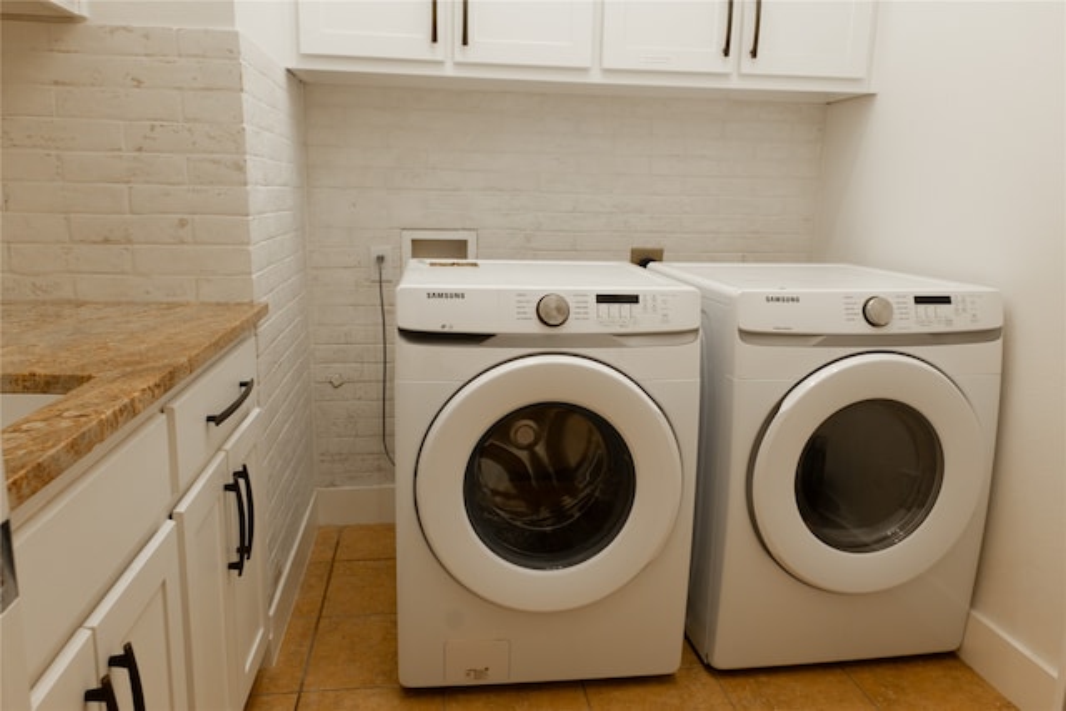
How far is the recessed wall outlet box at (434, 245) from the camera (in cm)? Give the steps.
Edges: (401, 247), (477, 247)
True span ≈ 24.4 cm
Span in the image = 477 − 401 = 76 px
Focal length ≈ 780 px
Depth = focal length × true span / span in the image = 780 × 24.4 / 76 = 250.4 cm
